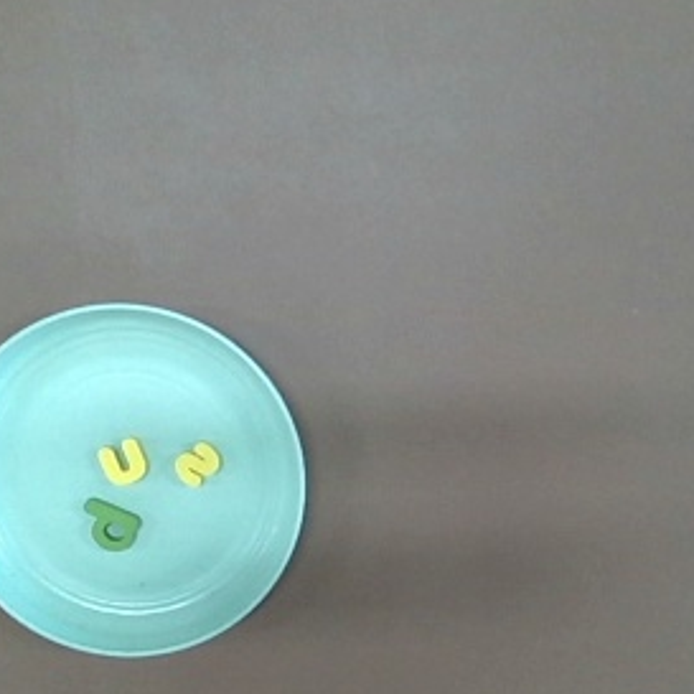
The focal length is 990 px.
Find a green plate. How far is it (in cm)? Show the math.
Position in the image: (120, 453)
Opposite edges: (123, 306), (123, 654)
Apparent size = 654 − 306 = 348 px
Actual size ≈ 19.4 cm
Distance from the camera = focal length × actual size / apparent size = 990 × 19.4 / 348 = 55.2 cm
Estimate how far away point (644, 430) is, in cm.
54.8
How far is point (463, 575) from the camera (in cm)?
56.6
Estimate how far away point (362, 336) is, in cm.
54.2
